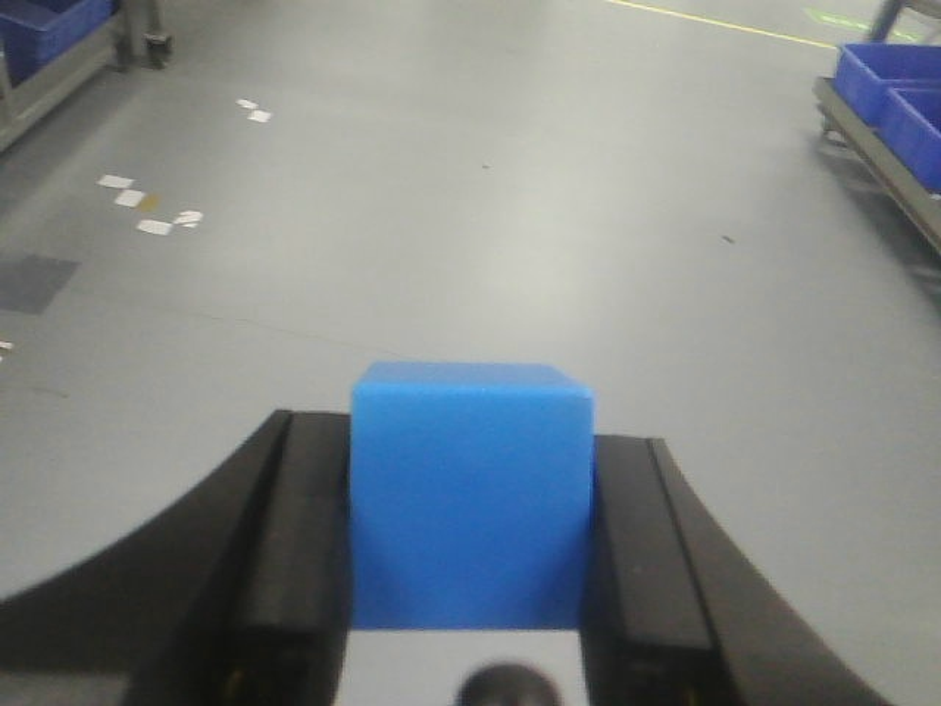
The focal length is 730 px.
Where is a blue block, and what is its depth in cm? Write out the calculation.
Position in the image: (472, 466)
Edge pixels: (352, 496), (591, 496)
Size in the image = 591 - 352 = 239 px
Actual size ≈ 3.9 cm
Depth = focal length × actual size / size in the image = 730 × 3.9 / 239 = 11.9 cm
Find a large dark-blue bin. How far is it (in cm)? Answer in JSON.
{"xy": [909, 131], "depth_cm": 207.3}
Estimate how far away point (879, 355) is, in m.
1.73
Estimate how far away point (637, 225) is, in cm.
200.5
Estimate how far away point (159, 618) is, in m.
0.07
